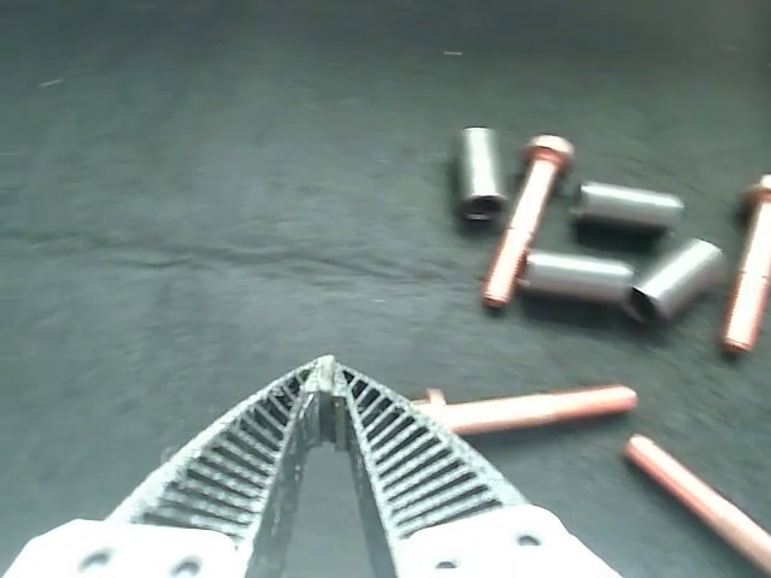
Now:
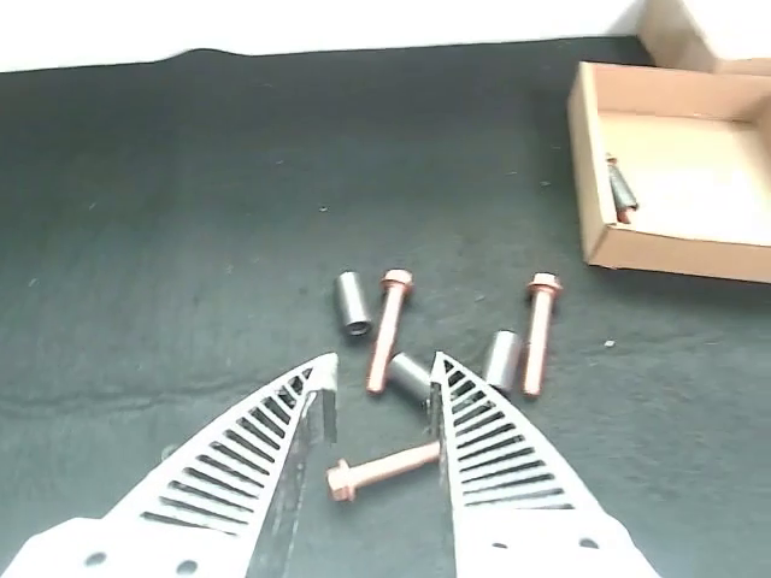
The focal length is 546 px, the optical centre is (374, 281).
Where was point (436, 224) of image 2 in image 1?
[607, 93]
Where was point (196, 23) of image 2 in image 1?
out of view
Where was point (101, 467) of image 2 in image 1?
[85, 337]
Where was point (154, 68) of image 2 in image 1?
out of view
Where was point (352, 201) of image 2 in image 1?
[487, 47]
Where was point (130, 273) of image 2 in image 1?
[171, 94]
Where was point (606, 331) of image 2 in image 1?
out of view
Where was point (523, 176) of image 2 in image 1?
[737, 51]
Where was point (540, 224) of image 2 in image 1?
[761, 116]
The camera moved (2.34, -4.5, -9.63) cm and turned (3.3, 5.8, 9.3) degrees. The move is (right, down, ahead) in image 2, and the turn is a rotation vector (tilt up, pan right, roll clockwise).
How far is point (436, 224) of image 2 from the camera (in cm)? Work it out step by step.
Match in image 1: (607, 93)
Lens distortion: small
With the camera's turn undone = (607, 93) rotated by (-3.3, -5.8, -9.3) degrees = (512, 104)
Parallax in y = 104 - 224 = -120 px
Pixels from centre = 104 - 281 = -177 px
Depth = (focal length × move down - pixels from centre × move ahead) / parallax = (546 × (-4.5) - (-177) × (-9.63)) / (-120) = (-2457 - 1704.51) / (-120) = -4161.51 / (-120) = 34.7 cm
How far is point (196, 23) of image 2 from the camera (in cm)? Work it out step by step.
Match in image 1: out of view, so can't triangulate
Depth by eye ≈ 41.9 cm
